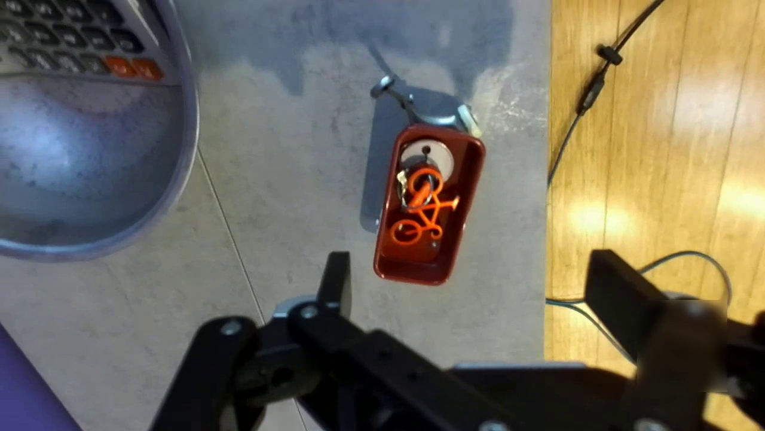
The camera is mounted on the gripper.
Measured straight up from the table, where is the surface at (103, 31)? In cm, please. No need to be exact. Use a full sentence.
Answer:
Relative to the table, the height of the surface at (103, 31) is 5 cm.
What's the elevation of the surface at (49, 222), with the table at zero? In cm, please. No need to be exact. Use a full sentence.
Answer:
The surface at (49, 222) is 5 cm above the table.
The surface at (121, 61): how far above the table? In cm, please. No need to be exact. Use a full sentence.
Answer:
The surface at (121, 61) is 4 cm above the table.
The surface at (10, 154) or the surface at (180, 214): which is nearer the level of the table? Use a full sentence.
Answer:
The one that's lower is the surface at (180, 214).
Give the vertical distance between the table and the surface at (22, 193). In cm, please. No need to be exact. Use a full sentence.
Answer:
Relative to the table, the height of the surface at (22, 193) is 4 cm.
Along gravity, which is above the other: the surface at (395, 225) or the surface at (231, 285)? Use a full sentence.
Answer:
Of the surface at (395, 225) and the surface at (231, 285), the surface at (395, 225) is higher.
